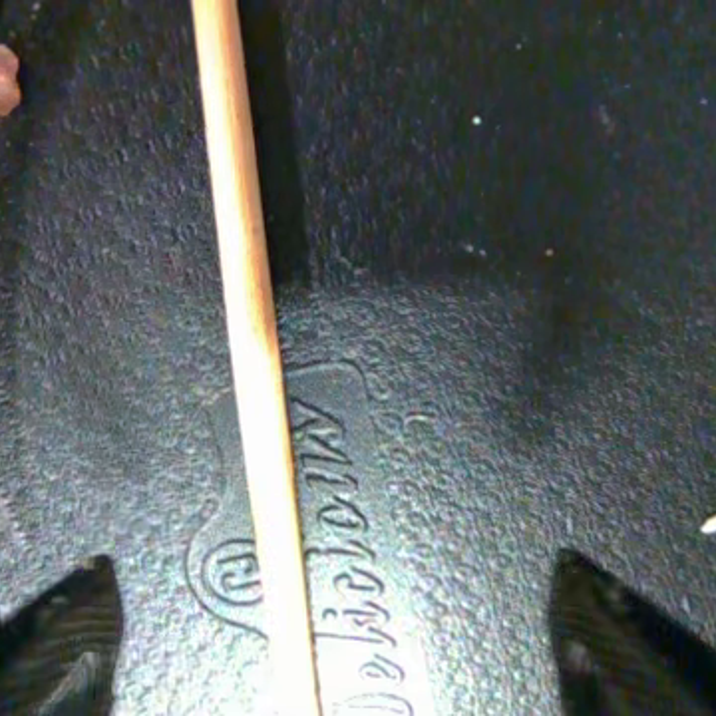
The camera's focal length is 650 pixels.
Q: what sideways move puts the gripper in line with the shallow black tray at x=619, y=201, in centimeters? Count right as positive.
A: 4.5
Q: Estimate the camera's range to the shallow black tray at x=619, y=201. [centimeters]
A: 10.2
Q: In the camera on the hand, the shallow black tray at x=619, y=201 is how much up or down from the gripper center line, in centimeters? Positive means up.
A: 5.0
